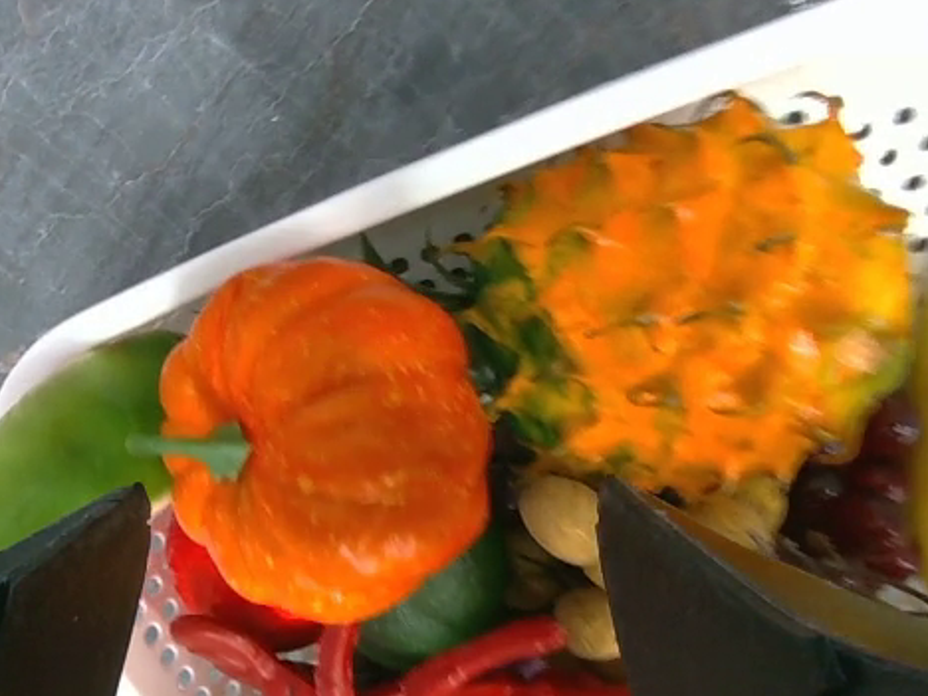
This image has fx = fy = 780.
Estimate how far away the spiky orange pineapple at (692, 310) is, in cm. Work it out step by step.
True size ≈ 9.0 cm
Edges: (510, 380), (903, 230)
Size in pixels = sqrt((903 - 510)^2 + (380 - 230)^2) = 421 px
Depth = focal length * true size / size in pixels = 780 * 9.0 / 421 = 16.7 cm
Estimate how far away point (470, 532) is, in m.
0.169
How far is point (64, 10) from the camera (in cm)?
25.2
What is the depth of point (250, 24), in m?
0.247
